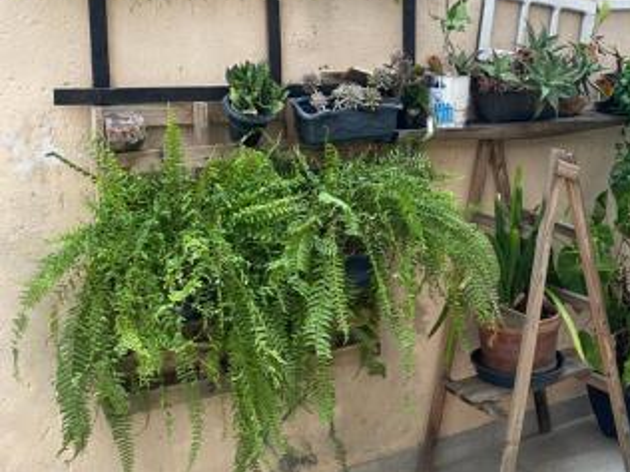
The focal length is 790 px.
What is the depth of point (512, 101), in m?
2.283
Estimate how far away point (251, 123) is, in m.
1.927
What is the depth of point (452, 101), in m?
2.203
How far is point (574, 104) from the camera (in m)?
2.439
